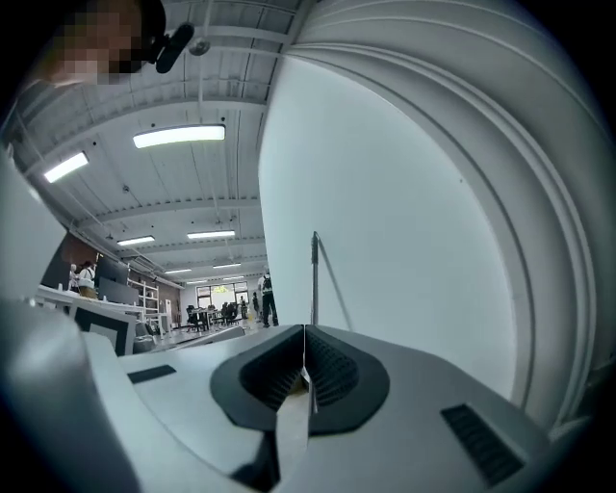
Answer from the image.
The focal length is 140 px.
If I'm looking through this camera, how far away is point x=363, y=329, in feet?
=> 1.0
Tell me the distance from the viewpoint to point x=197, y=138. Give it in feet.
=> 4.3
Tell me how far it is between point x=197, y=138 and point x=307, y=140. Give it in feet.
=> 6.1
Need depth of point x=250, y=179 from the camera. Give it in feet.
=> 9.0
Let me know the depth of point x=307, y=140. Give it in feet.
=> 1.6
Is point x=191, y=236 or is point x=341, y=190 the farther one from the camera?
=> point x=191, y=236
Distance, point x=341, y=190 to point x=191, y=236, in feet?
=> 13.6
